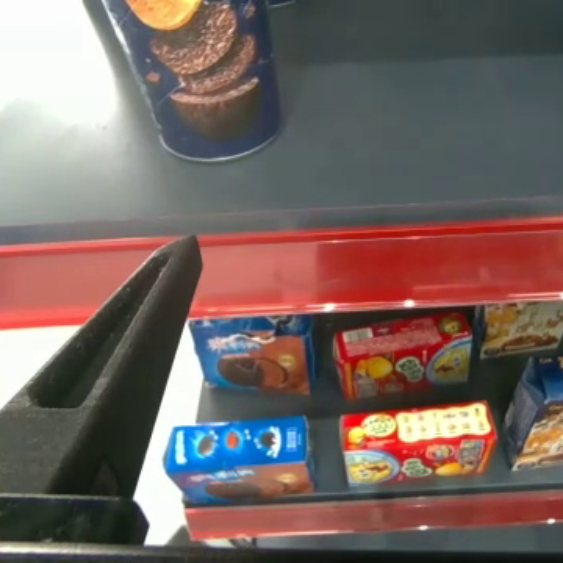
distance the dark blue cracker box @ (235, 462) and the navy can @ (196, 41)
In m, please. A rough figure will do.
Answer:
about 0.37 m
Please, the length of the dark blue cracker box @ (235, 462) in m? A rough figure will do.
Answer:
about 0.13 m
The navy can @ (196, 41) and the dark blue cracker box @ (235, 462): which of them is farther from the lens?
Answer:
the dark blue cracker box
